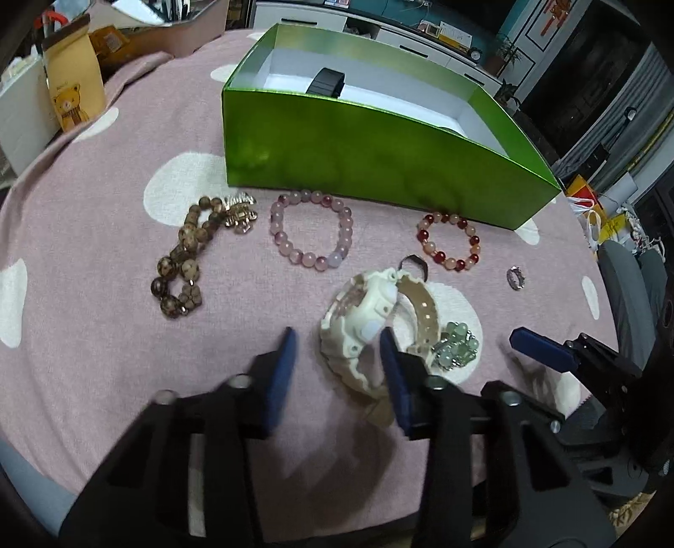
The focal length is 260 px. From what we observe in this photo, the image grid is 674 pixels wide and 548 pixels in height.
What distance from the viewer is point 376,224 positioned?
175 millimetres

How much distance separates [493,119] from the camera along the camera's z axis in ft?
0.78

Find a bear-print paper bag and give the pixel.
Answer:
(74, 80)

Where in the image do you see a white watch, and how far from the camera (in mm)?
(362, 321), 102 mm

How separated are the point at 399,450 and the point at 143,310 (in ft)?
0.52

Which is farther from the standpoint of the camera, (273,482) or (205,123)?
(205,123)

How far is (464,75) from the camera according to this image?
1.47m

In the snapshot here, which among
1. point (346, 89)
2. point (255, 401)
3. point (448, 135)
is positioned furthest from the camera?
point (346, 89)

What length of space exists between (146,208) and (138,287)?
0.06m

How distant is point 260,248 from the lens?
145 millimetres

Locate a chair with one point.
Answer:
[628, 278]

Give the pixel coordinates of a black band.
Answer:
(327, 82)

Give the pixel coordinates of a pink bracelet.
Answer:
[312, 236]

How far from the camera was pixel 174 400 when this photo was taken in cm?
6.2

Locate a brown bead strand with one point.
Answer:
[185,257]

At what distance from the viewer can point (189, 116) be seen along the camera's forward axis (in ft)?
0.60

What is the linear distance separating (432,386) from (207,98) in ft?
0.97

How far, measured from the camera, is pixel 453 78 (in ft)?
0.81

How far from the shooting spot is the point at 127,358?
3.77 inches

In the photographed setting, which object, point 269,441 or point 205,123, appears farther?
point 205,123

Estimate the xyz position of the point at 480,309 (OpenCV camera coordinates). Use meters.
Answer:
(0.105, 0.031, 0.168)

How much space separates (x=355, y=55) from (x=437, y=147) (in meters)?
0.20

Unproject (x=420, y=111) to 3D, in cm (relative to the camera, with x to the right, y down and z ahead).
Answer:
(10.9, -20.3, 28.2)
